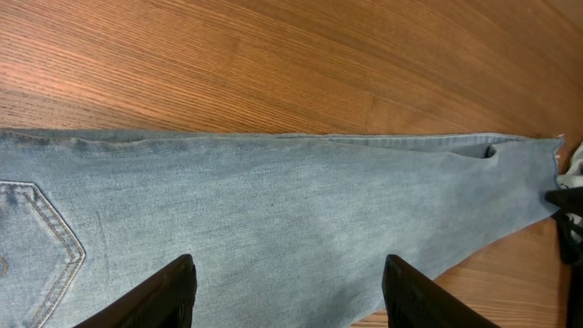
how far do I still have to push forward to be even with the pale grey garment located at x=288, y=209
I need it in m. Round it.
0.18 m.

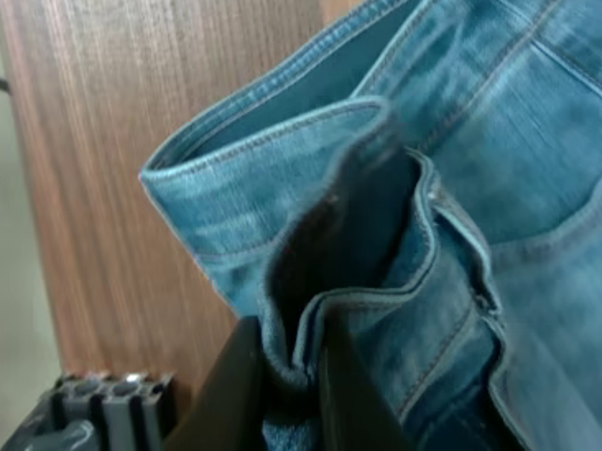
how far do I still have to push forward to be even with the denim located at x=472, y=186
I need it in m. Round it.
0.11 m.

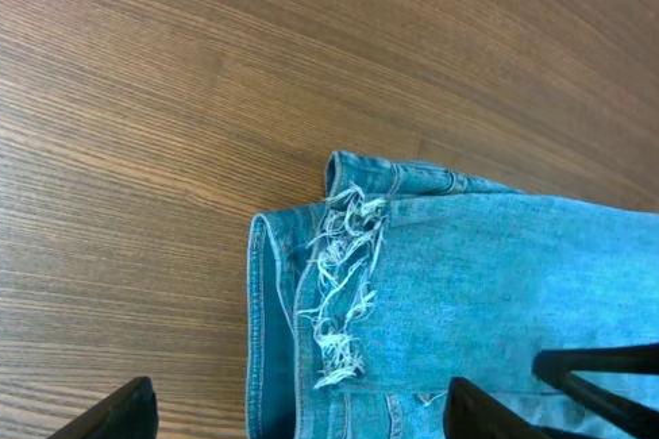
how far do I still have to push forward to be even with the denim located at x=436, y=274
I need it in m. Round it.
0.18 m.

